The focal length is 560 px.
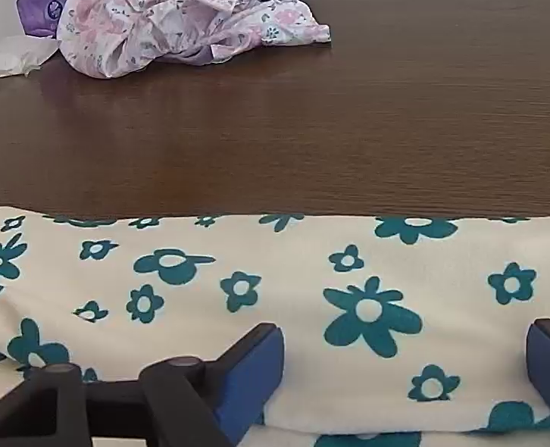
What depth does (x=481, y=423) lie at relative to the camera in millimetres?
136

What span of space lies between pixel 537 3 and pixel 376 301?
1.380ft

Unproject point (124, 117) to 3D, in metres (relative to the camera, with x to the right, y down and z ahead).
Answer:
(-0.108, -0.073, 0.386)

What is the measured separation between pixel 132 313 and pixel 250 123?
176 millimetres

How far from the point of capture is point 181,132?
34.6 centimetres

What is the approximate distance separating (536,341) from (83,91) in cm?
42.6

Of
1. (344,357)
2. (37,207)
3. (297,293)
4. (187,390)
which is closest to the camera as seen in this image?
(187,390)

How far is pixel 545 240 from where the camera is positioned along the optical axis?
6.94 inches

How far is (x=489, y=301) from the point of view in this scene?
0.543 feet

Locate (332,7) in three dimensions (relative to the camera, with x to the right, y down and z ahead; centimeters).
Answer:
(5.0, -21.3, 52.9)

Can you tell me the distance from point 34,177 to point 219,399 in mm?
286

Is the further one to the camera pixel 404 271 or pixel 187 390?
pixel 404 271

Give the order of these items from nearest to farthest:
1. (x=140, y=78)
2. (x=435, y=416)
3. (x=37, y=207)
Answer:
(x=435, y=416)
(x=37, y=207)
(x=140, y=78)

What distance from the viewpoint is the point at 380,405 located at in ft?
0.49

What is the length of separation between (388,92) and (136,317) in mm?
221

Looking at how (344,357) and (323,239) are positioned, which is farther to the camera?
(323,239)

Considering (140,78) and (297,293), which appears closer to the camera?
(297,293)

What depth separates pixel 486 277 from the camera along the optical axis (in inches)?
6.79

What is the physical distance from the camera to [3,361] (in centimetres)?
18.6

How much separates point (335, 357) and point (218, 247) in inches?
2.64

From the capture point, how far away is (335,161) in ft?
0.92

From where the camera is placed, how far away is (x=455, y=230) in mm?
189

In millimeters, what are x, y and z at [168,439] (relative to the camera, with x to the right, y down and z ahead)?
(-16, 29, 73)
